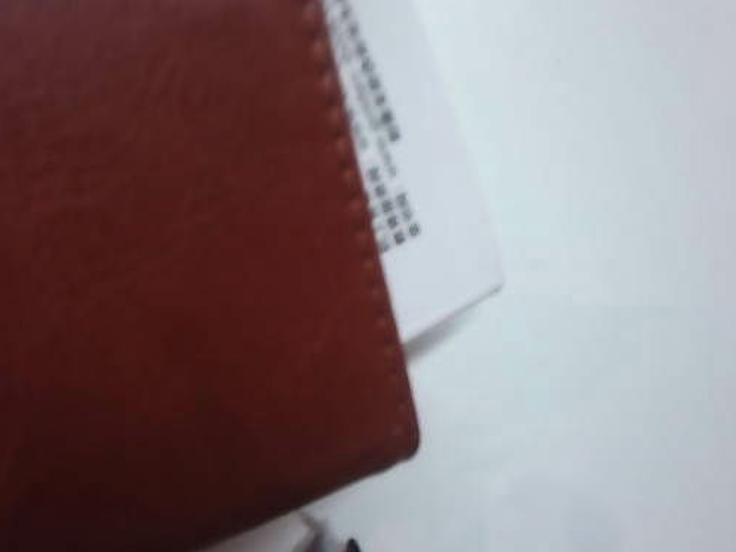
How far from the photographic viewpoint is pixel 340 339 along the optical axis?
8.6cm

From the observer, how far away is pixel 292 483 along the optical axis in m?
0.084

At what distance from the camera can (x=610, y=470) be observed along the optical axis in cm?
16.8

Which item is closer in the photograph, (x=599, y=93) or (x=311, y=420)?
(x=311, y=420)

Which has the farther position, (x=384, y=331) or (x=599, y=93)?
(x=599, y=93)

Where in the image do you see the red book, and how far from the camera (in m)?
[136, 267], 0.073 m

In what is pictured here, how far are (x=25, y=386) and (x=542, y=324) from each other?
0.117 metres

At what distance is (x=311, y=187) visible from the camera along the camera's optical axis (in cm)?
8.3

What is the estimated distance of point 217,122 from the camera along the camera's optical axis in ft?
0.252

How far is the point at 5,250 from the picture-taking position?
6.7 cm

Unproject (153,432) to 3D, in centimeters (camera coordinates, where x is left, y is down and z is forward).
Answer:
(2.4, 1.7, 7.5)

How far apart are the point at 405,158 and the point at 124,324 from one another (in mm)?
58

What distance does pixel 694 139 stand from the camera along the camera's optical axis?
18.2 centimetres

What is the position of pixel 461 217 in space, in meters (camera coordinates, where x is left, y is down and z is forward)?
(-0.017, -0.011, 0.120)

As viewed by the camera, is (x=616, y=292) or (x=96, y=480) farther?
(x=616, y=292)

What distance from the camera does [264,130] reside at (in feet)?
0.261

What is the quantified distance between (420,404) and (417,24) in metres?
0.076

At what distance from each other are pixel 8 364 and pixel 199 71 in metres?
0.037
